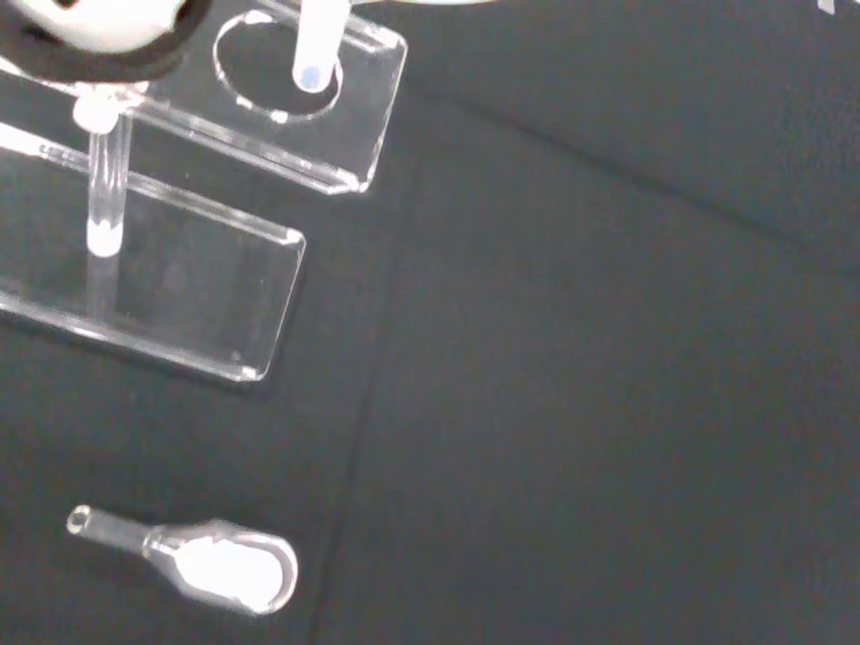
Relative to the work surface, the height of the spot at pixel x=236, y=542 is 2.0 cm.
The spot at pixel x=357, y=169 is 16.3 cm above the work surface.
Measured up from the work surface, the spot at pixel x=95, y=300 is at 0.0 cm.
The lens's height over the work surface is 42.1 cm.
